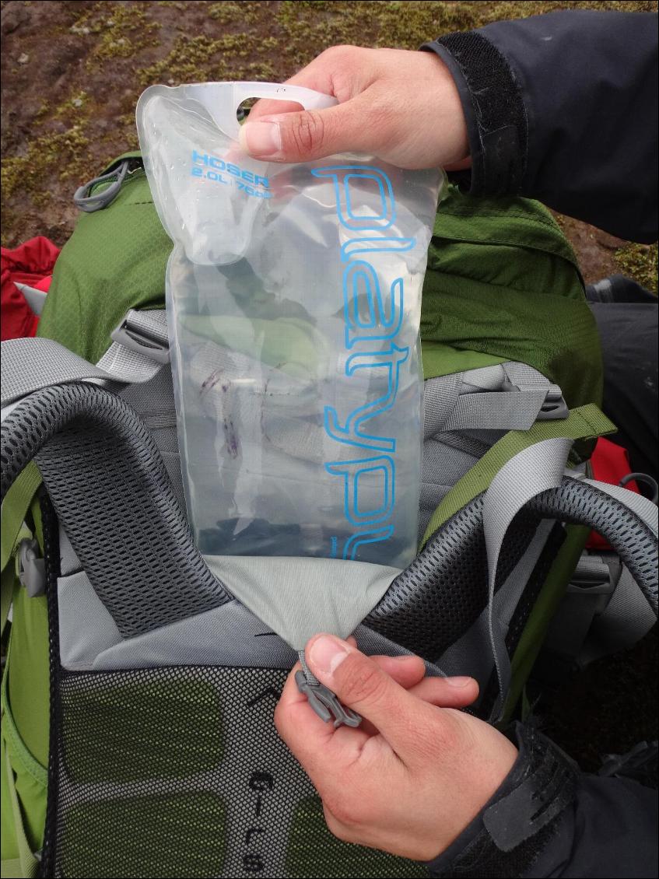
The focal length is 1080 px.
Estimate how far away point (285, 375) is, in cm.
64.4
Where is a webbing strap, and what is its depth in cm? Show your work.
Pixel: (498, 521)
Edge pixels: (496, 719), (532, 445)
Size in pixels = √((532 - 496)² + (719 - 445)²) = 276 px
Real size ≈ 15.2 cm
Depth = focal length · real size / size in pixels = 1080 · 15.2 / 276 = 59.5 cm
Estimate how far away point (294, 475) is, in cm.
65.3
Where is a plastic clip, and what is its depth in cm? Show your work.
Pixel: (326, 703)
Edge pixels: (296, 677), (355, 726)
Size in pixels = √((355 - 296)² + (726 - 677)²) = 77 px
Real size ≈ 4.2 cm
Depth = focal length · real size / size in pixels = 1080 · 4.2 / 77 = 58.9 cm
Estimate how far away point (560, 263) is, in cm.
74.7
